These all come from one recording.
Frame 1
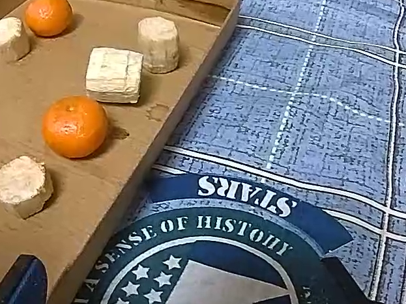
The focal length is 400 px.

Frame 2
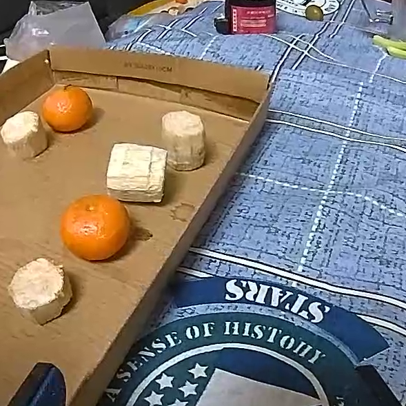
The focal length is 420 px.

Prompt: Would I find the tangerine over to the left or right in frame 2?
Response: Left.

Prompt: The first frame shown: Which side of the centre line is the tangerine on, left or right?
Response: Left.

